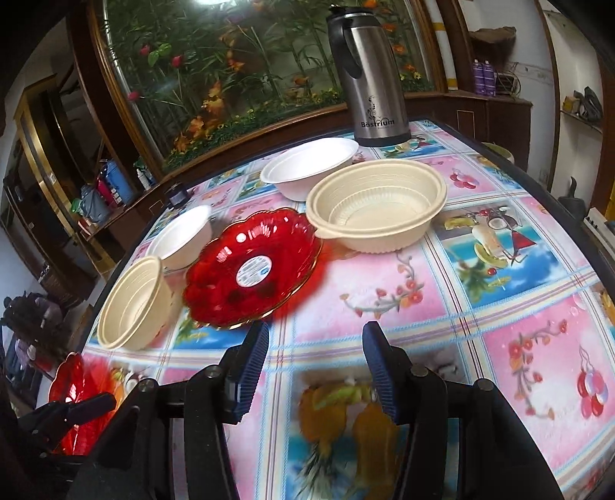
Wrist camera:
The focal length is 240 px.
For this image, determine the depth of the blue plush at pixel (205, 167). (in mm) no blue plush in view
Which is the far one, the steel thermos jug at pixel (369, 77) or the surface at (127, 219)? the surface at (127, 219)
